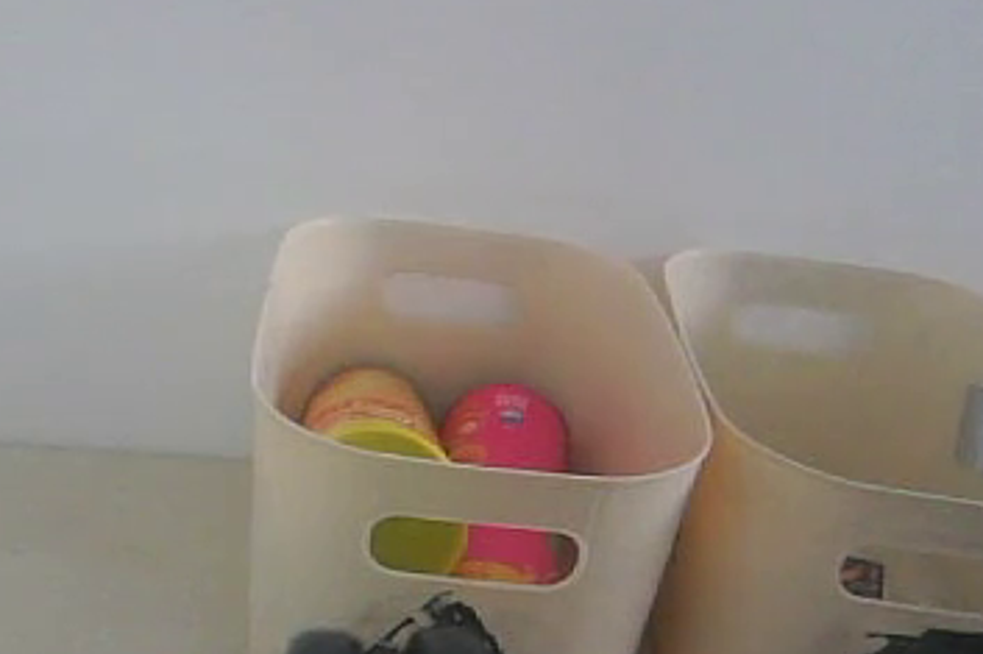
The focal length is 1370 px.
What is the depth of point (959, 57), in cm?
66.3
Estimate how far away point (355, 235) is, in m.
0.679
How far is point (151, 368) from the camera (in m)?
0.715
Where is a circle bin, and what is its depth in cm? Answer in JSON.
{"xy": [460, 307], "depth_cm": 71.3}
